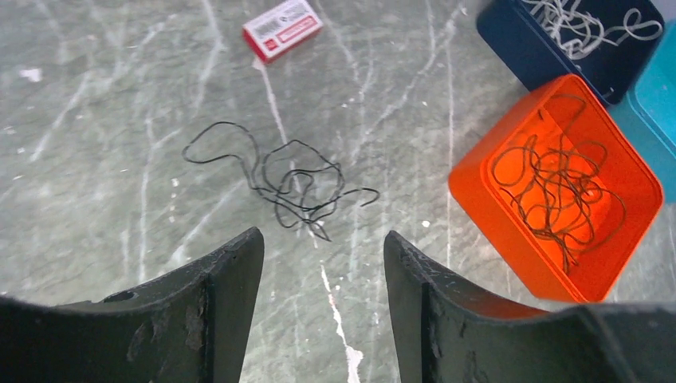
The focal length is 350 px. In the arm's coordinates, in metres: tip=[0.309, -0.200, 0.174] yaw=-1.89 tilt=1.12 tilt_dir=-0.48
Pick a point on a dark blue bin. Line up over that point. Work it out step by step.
Dark blue bin: at (510, 29)
Where the gripper would land: (272, 249)
Error right in the picture ≈ 0.249 m
Error up in the picture ≈ 0.247 m
Picture right, in the arm's axes = (cos(yaw), sin(yaw)) = (cos(-1.89), sin(-1.89)) = (-0.314, -0.949)
Picture up, in the arm's axes = (-sin(yaw), cos(yaw)) = (0.949, -0.314)
Move = error right · picture right + error up · picture up = 0.249 · (-0.314, -0.949) + 0.247 · (0.949, -0.314) = (0.156, -0.314) m
New position = tip + move = (0.309, -0.200) + (0.156, -0.314) = (0.465, -0.514) m
Distance to move = √(0.156² + (-0.314)²) = 0.351 m
Lined up already (within 0.02 m)? 0.351 ≥ 0.02, so no
